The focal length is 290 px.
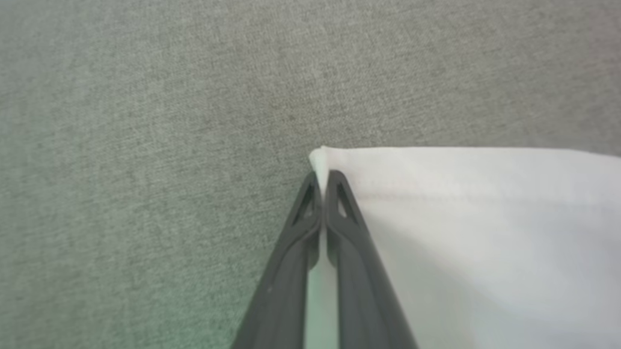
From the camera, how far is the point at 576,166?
97 mm

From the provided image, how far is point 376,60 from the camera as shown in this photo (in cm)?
10.4

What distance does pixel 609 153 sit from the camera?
0.10 metres

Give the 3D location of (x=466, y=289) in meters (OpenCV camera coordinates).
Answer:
(0.051, 0.038, 0.093)

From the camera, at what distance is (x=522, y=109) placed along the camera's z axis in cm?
10.0

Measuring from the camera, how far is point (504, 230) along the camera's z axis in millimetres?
94

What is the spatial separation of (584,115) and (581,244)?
46mm

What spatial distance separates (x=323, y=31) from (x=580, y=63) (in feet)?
0.32

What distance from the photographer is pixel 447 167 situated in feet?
0.32

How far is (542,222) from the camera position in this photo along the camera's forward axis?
94 millimetres

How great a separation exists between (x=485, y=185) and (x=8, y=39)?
0.634 ft

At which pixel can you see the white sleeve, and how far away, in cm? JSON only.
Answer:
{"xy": [507, 231], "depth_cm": 9.4}

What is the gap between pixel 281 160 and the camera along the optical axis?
100 millimetres

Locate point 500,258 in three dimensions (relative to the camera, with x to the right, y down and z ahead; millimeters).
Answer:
(63, 28, 93)

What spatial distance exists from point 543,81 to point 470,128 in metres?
0.03
